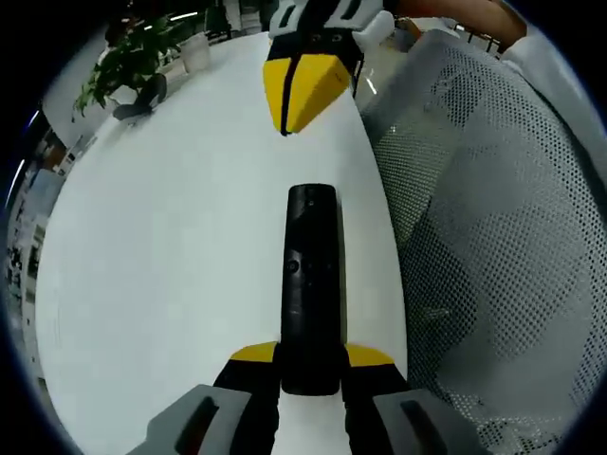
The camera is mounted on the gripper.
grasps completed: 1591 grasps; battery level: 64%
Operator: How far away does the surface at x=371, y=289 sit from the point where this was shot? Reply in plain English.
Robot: The depth of the surface at x=371, y=289 is 14.6 centimetres.
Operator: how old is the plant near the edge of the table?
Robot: i can't tell the plant's age from a photo.
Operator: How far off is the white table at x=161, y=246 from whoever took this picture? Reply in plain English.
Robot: In this image, the depth of the white table at x=161, y=246 is roughly 16.4 centimetres.
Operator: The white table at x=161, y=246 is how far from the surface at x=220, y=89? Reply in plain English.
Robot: The surface at x=220, y=89 and the white table at x=161, y=246 sit about 33.6 centimetres from each other.
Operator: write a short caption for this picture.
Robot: a gripper reaches down to one end of a long dark object lying on a table.
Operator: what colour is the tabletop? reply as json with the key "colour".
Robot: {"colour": "white"}
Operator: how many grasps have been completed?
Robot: 1591 grasps
